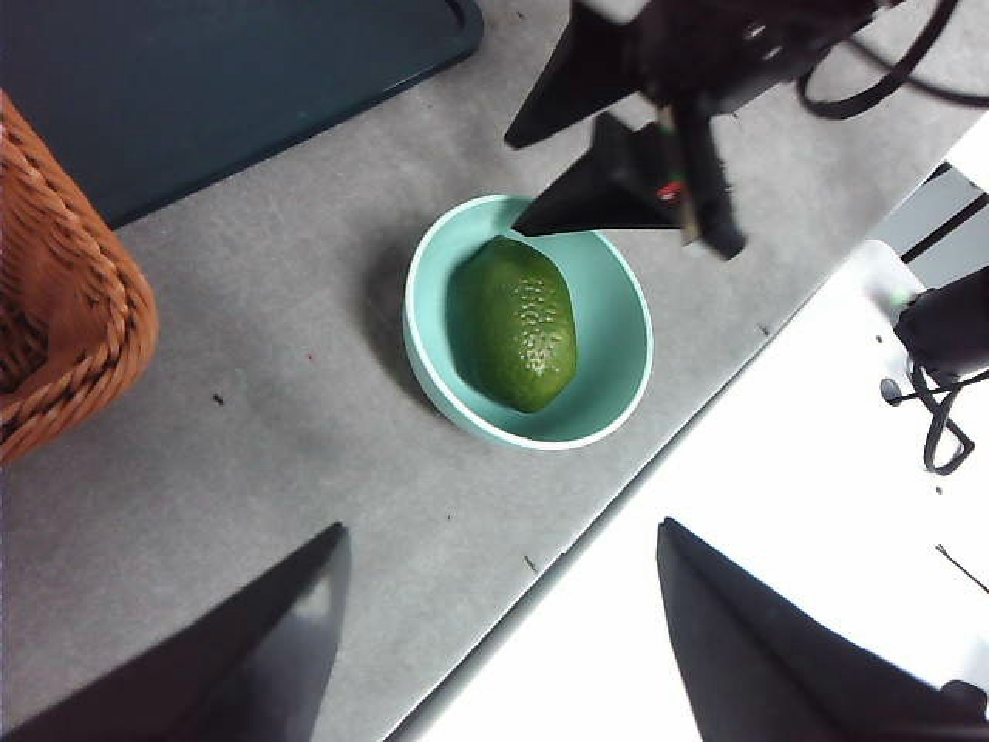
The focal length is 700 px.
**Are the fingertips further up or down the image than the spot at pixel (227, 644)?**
up

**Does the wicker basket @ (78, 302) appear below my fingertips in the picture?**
no

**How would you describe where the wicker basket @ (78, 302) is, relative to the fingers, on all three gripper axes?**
5.9 inches left; 0.3 inches up; 5.3 inches forward

